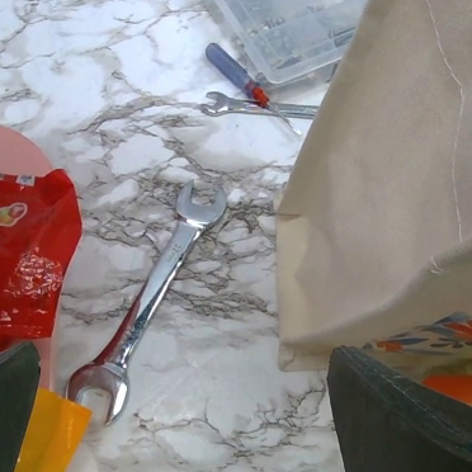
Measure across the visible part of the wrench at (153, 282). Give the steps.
Real size ≈ 17.6 cm
Edge pixels: (98, 390), (194, 204)
Size in the image = √((194 - 98)² + (390 - 204)²) = 209 px
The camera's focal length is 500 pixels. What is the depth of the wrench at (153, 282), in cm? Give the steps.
Distance from the camera = focal length · real size / size in the image = 500 · 17.6 / 209 = 42.1 cm
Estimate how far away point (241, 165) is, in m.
0.450
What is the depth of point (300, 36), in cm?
47.0
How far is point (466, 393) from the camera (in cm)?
25.6
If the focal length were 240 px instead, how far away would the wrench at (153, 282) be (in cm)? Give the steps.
Distance from the camera = focal length · real size / size in the image = 240 · 17.6 / 209 = 20.2 cm
